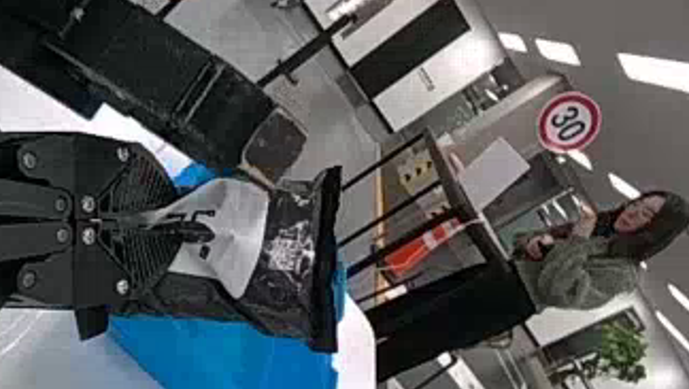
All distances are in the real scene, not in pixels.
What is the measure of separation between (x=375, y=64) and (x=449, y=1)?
1376 mm

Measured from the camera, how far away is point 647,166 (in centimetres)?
492.1

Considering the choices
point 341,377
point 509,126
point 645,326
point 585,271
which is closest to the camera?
point 341,377

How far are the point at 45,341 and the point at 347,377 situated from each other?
1.373 feet

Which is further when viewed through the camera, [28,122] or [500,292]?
[500,292]

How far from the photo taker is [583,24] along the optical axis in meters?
4.46

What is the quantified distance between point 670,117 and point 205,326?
4.62 m

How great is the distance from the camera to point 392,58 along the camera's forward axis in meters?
7.17

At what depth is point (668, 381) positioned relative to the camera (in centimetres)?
665.7

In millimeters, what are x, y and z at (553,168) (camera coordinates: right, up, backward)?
(3483, 414, -7879)

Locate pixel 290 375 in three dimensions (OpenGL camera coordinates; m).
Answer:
(-0.054, -0.180, -0.448)

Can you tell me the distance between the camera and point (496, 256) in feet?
5.67

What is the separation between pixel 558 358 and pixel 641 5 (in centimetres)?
538.7

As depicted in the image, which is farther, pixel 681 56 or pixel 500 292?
pixel 681 56

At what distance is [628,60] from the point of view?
4.12 m

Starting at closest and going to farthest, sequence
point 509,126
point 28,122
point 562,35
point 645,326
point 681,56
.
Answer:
point 28,122 → point 681,56 → point 562,35 → point 509,126 → point 645,326

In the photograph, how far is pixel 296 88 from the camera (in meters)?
4.82

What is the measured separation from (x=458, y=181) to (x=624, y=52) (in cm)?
320.0

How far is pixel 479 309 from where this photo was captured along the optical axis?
69.49 inches

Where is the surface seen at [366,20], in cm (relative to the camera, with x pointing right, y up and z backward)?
(32.0, 258.2, -700.1)

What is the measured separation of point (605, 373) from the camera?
677.9 cm

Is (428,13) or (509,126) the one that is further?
(428,13)

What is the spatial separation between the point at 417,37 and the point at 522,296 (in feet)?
19.75
